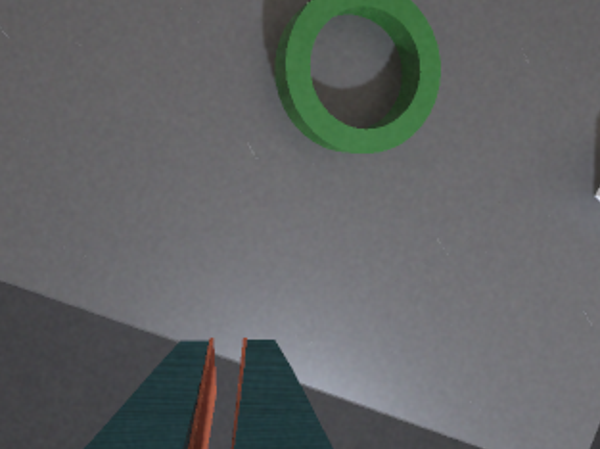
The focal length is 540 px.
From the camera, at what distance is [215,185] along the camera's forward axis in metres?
0.340

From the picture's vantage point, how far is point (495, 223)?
1.350 ft

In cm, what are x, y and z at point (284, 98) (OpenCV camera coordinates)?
(-1.0, -8.0, 33.6)

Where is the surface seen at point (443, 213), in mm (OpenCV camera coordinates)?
(104, -9, 396)

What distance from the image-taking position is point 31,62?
0.975ft

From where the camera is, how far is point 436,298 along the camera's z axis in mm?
404

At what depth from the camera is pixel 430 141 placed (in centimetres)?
38.4

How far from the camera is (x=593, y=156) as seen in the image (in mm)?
433

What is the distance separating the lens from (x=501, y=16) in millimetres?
388

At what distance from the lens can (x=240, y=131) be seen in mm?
340

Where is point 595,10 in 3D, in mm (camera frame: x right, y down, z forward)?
(231, -169, 413)

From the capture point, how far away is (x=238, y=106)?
0.337 m
